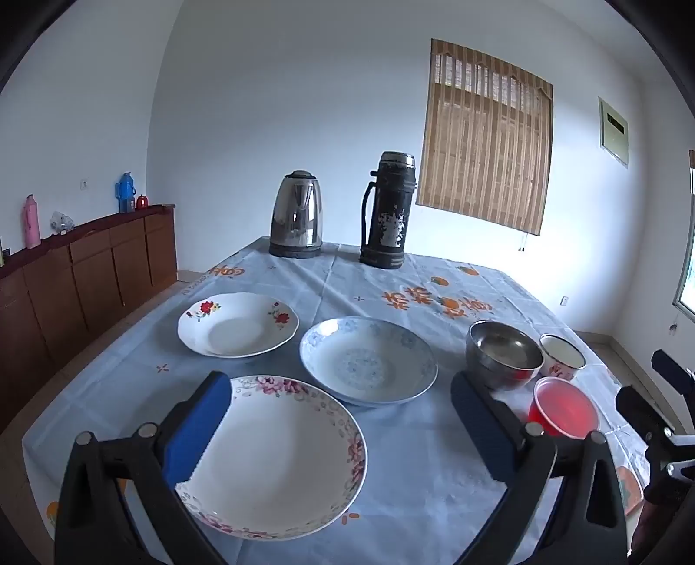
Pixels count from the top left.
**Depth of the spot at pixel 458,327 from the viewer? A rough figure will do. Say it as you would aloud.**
forty-eight centimetres

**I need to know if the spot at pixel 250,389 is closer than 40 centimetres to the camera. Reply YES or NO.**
YES

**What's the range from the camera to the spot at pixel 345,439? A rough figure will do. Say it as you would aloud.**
twenty-two centimetres

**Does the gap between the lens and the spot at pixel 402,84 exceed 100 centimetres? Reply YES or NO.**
YES

